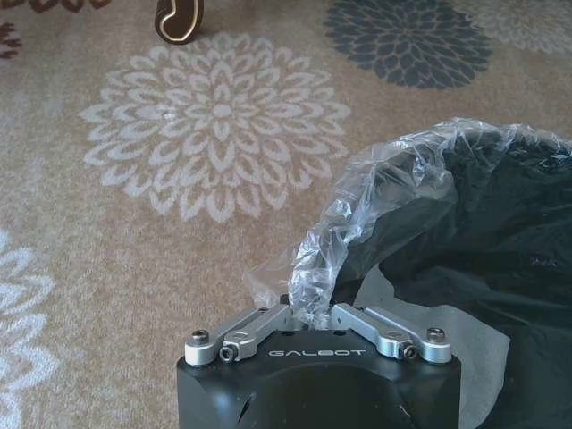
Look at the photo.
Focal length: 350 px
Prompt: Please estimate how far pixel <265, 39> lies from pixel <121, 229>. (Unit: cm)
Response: 48.7 cm.

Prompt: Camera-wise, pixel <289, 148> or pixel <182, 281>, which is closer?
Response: Pixel <182, 281>.

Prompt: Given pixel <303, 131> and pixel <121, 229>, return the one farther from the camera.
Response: Pixel <303, 131>.

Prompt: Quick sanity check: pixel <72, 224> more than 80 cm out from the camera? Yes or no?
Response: No.

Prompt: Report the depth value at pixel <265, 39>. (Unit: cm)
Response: 72.0 cm.

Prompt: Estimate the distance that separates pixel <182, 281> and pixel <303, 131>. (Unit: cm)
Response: 31.8 cm.

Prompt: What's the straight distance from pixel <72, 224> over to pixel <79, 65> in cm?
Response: 33.6 cm.

